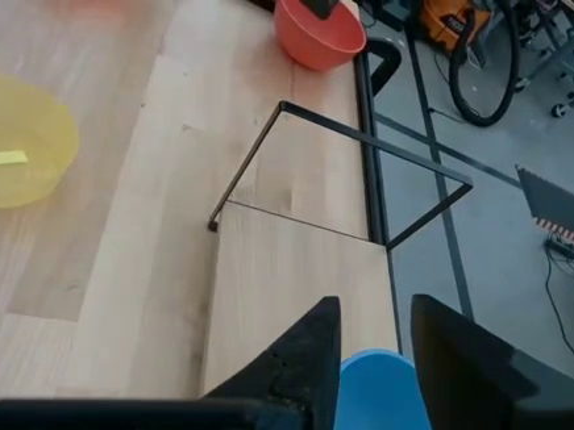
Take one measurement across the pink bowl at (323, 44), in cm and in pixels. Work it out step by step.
Physical size: about 13.8 cm
Opposite edges: (277, 35), (365, 35)
Size in the image = 365 - 277 = 88 px
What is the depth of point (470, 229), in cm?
213.4
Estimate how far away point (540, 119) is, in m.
3.29
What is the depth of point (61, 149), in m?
0.38
